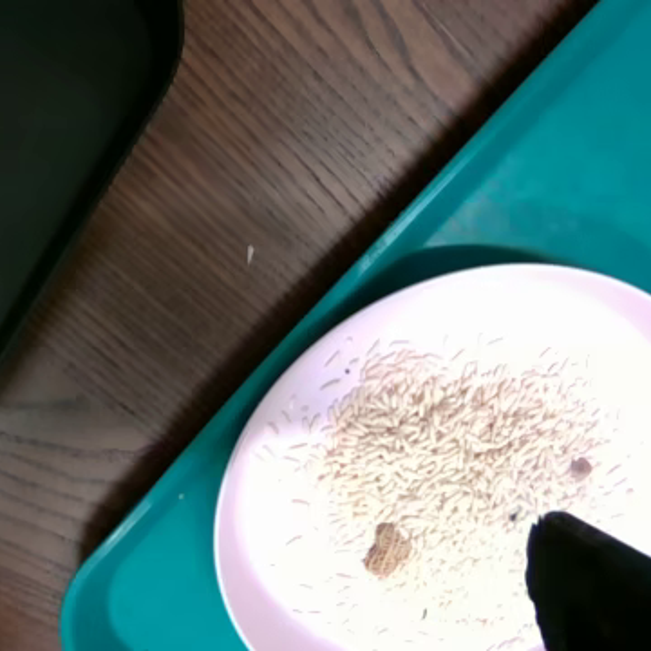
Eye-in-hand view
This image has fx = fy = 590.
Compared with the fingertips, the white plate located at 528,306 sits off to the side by 9.2 cm right.
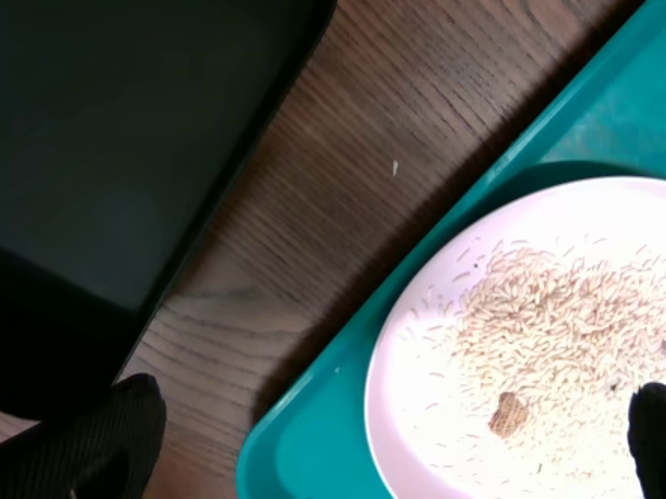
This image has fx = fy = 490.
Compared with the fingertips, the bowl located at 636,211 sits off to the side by 9.2 cm right.
